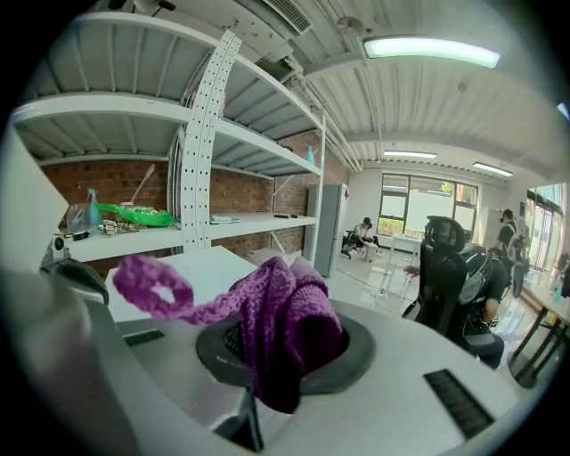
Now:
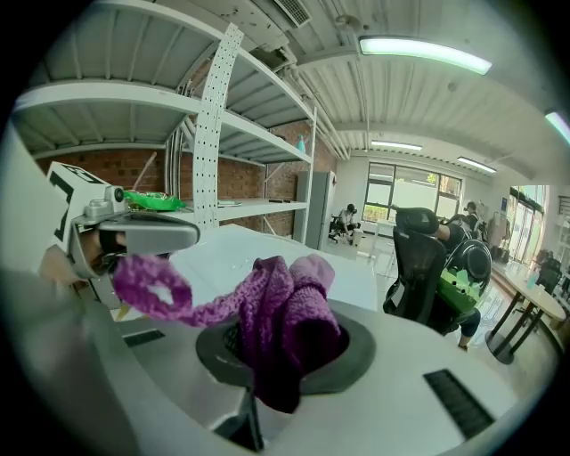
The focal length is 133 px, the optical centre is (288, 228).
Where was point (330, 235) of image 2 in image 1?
[343, 250]
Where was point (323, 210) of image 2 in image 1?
[335, 225]
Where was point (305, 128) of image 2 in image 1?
[315, 139]
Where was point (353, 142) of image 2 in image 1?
[365, 154]
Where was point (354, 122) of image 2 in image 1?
[366, 132]
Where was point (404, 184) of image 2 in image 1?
[419, 195]
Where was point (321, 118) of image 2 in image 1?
[330, 129]
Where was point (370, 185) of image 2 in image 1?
[385, 197]
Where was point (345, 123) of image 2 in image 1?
[356, 133]
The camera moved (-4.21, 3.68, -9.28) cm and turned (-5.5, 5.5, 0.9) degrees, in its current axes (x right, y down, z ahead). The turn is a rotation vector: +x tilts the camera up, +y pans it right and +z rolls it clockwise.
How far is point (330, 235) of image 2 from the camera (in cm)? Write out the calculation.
Match in image 1: (343, 250)
Lens distortion: small
Corrected for the turn = (343, 250) rotated by (5.5, -5.5, -0.9) degrees = (328, 236)
Disparity in x = 328 − 330 = -2 px, too small to triangulate
Depth ≈ 342.3 cm
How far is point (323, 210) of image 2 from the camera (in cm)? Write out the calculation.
Match in image 1: (335, 225)
Lens distortion: small
Corrected for the turn = (335, 225) rotated by (5.5, -5.5, -0.9) degrees = (321, 212)
Disparity in x = 321 − 323 = -2 px, too small to triangulate
Depth ≈ 208.1 cm
